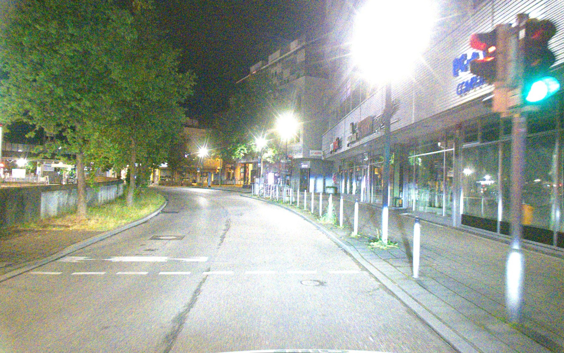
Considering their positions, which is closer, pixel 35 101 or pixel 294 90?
pixel 35 101

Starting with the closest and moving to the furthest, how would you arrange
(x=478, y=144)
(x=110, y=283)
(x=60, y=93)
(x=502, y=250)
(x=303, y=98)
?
(x=110, y=283) < (x=502, y=250) < (x=60, y=93) < (x=478, y=144) < (x=303, y=98)

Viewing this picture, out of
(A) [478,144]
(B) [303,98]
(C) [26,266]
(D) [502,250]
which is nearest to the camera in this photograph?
(C) [26,266]

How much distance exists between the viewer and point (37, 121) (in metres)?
14.4

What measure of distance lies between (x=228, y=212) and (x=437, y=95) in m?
11.5

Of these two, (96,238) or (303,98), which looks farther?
(303,98)

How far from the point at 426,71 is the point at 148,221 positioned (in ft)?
34.6

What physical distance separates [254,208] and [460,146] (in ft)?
39.7

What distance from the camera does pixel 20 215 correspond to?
42.9 feet

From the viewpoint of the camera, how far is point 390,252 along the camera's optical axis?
380 inches

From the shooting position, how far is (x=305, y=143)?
153 feet

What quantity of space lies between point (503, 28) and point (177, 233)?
10228 mm

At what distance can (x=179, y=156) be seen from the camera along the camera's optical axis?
7509 centimetres

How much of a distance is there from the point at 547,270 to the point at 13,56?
12965mm

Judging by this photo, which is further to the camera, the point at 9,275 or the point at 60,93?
the point at 60,93

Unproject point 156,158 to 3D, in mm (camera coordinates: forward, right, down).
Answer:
(29728, -8139, -935)

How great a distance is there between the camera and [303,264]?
8.69 m

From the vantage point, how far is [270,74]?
5796cm

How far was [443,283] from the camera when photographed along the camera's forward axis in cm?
686

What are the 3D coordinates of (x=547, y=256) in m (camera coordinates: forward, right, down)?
(9.36, 5.14, 1.56)

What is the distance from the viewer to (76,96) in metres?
13.2

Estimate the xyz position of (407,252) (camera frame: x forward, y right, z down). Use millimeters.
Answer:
(9598, 2451, 1526)

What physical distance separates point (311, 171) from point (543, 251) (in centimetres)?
3746
